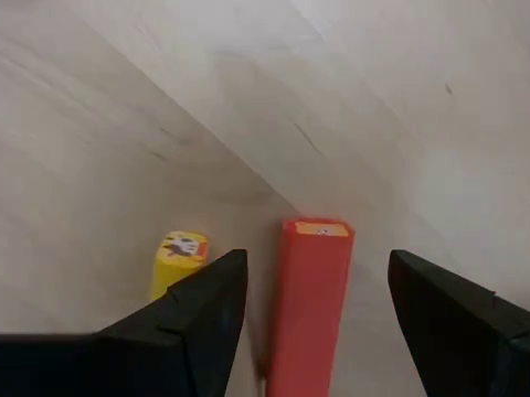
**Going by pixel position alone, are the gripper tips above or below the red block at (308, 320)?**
above

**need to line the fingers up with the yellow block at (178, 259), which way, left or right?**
left

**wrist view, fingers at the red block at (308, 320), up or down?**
down

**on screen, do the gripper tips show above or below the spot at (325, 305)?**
above

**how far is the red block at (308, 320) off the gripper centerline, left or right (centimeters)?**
0.3 cm to the left

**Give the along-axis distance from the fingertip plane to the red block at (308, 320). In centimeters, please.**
1.3 cm

